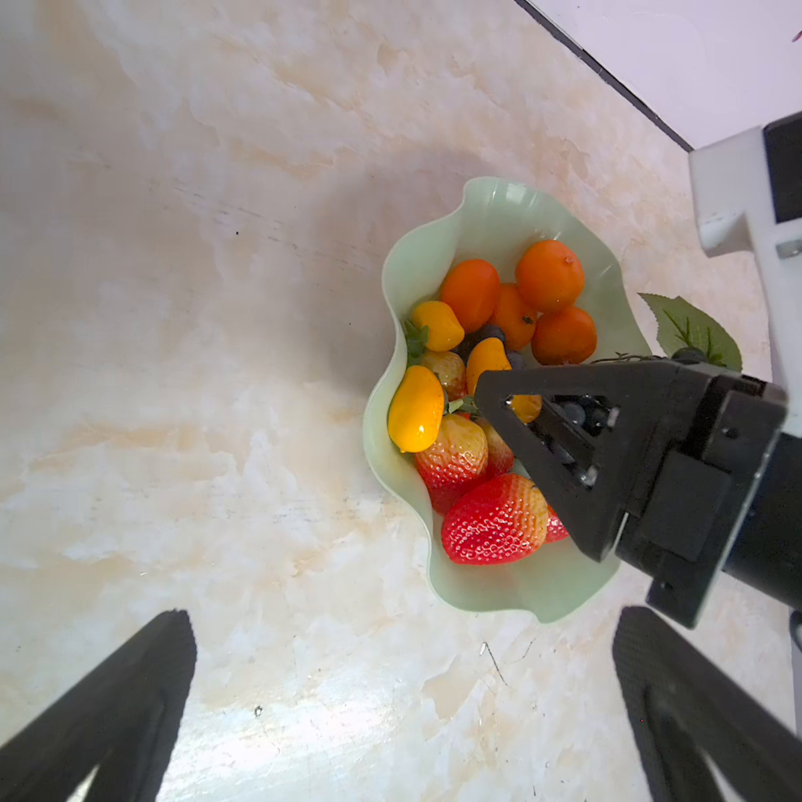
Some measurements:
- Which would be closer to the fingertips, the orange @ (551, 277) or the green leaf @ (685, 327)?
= orange
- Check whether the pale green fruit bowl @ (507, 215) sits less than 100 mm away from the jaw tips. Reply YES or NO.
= NO
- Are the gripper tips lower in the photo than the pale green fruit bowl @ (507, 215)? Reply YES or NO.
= YES
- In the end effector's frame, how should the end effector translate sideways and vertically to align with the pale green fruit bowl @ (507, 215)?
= right: 66 mm / up: 51 mm
